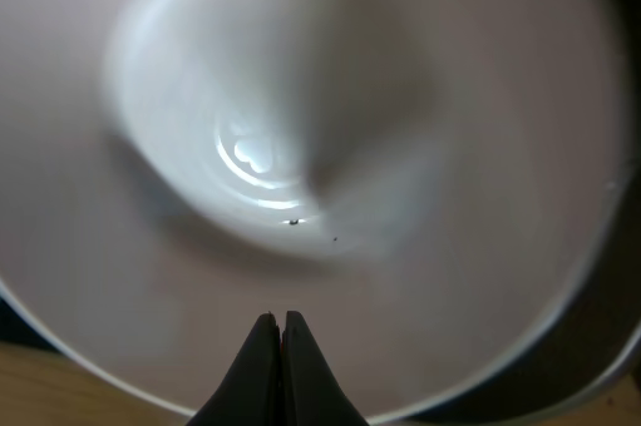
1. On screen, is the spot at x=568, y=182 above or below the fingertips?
above
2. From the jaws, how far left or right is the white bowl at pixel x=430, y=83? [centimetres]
right: 3.8 cm
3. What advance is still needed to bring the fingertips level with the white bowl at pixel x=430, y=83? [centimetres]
around 3.2 cm
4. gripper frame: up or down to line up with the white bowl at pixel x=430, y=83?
up
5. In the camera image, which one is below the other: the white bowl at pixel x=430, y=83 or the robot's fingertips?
the robot's fingertips
